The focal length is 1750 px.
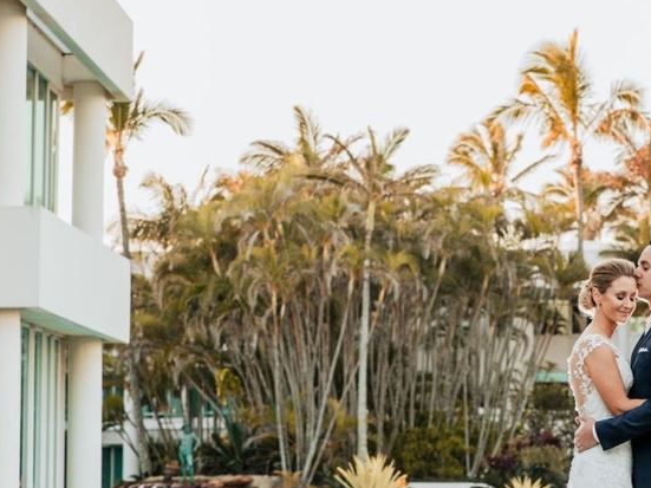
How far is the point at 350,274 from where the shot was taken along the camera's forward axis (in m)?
33.5

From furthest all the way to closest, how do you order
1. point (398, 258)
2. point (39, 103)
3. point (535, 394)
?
point (535, 394) > point (398, 258) > point (39, 103)

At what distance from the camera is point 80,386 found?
22.4 meters

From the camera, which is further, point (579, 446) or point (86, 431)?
point (86, 431)

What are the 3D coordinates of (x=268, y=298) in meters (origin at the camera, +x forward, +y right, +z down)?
(34.66, -1.11, 1.07)

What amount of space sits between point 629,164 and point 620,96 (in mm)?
2311

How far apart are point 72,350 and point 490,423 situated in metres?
16.5

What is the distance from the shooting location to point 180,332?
37429mm

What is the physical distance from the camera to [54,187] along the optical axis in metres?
21.4

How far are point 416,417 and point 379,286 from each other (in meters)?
3.45

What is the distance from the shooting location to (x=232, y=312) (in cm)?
3509

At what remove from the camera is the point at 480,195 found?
3736 centimetres

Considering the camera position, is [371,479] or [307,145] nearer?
[371,479]

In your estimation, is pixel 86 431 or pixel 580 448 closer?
pixel 580 448

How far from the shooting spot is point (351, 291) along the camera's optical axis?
110 feet

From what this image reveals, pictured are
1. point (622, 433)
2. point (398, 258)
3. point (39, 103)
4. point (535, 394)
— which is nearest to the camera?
point (622, 433)

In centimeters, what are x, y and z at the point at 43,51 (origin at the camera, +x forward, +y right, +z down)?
(2073, -325, -222)

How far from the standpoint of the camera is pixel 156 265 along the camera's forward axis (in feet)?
124

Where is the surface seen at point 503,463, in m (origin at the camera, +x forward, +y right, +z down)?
(34.35, 3.51, 4.33)

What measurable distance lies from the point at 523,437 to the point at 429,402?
2.24m

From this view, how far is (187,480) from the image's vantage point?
23.2 meters

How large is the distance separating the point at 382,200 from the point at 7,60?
15947 mm

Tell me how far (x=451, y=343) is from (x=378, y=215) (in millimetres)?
4641
